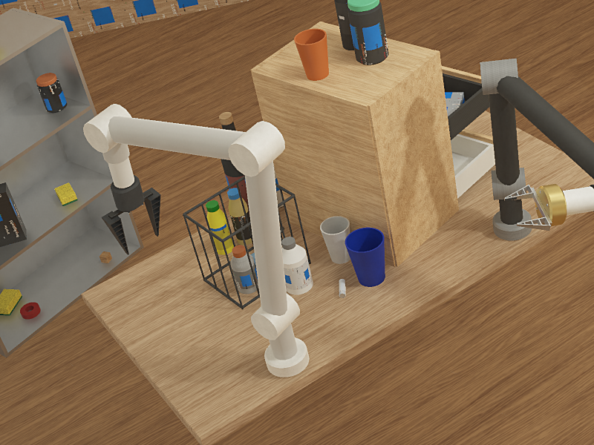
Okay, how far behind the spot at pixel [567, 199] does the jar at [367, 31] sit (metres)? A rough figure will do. approximately 0.3 meters
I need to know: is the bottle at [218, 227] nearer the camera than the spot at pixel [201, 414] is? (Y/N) N
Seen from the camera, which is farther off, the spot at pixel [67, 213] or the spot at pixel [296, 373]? the spot at pixel [67, 213]
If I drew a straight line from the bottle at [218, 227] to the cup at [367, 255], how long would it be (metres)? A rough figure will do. approximately 0.4 meters
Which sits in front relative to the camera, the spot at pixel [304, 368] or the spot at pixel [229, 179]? the spot at pixel [304, 368]
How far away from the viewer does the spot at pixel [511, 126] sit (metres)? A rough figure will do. approximately 2.2 meters
